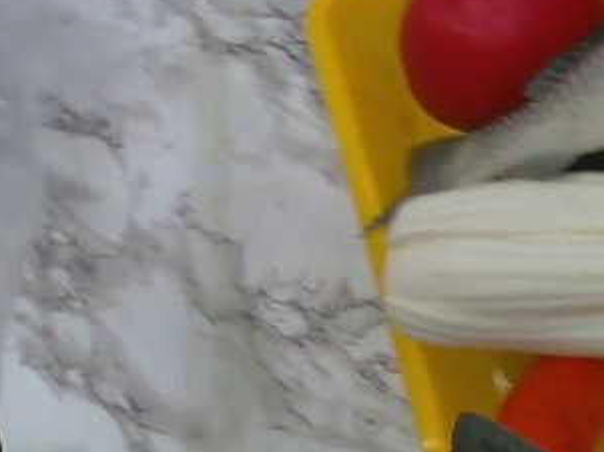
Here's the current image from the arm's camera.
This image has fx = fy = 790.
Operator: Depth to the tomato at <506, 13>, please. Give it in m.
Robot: About 0.284 meters
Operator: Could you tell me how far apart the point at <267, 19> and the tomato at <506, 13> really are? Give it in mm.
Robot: About 183 millimeters
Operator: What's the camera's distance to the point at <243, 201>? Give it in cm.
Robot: About 42.4 centimeters
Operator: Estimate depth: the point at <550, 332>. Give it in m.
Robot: About 0.249 meters
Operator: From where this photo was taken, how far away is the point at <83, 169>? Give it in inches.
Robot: About 19.5 inches
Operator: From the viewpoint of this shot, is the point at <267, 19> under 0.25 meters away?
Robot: No
